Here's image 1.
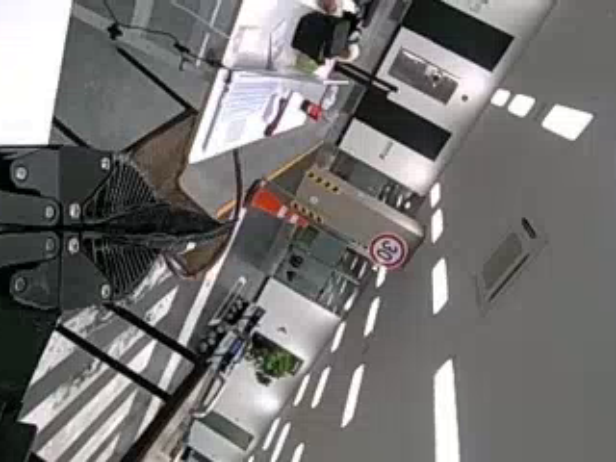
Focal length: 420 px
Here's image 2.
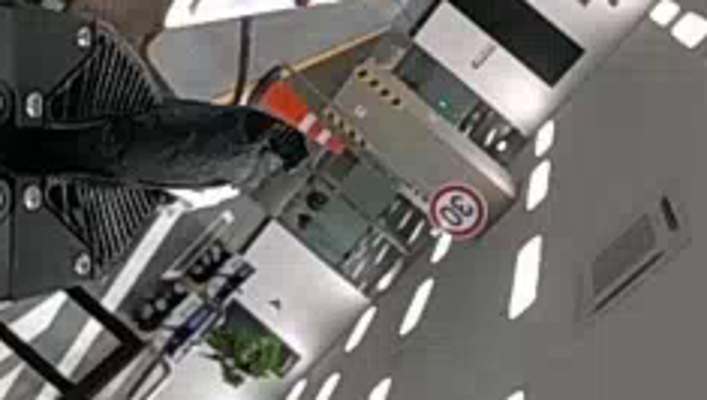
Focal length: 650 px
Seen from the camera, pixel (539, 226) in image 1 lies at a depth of 3.96 m.
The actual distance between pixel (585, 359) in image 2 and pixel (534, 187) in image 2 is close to 3.86 m.
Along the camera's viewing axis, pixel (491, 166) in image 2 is 7.88 m out.
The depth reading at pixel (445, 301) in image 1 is 5.23 m.
